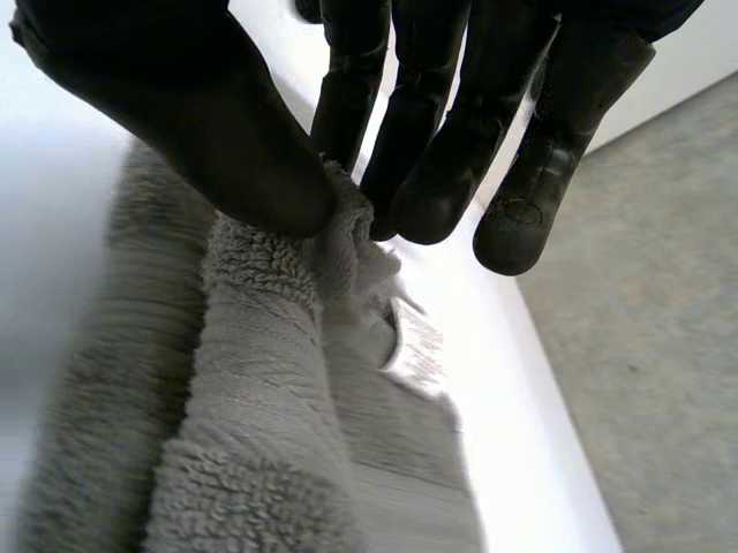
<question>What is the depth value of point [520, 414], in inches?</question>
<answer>17.6 inches</answer>
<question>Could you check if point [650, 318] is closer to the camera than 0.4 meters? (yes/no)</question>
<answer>no</answer>
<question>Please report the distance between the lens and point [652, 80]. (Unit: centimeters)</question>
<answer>67.2 centimeters</answer>
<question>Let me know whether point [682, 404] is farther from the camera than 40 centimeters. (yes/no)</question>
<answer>yes</answer>
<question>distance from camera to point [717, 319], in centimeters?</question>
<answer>56.6 centimeters</answer>
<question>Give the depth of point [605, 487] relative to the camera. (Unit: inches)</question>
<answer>22.2 inches</answer>
